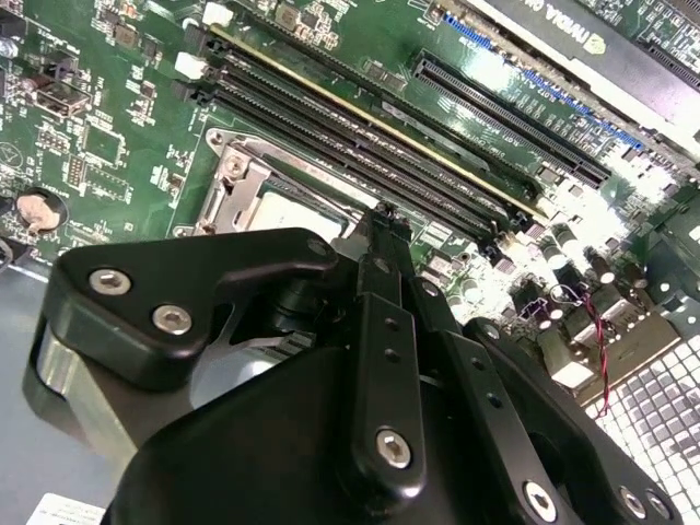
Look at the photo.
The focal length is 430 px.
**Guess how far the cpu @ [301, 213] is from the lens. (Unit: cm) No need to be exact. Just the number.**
20

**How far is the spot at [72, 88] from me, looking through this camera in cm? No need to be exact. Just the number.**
18

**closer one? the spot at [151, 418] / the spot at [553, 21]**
spot at [151, 418]

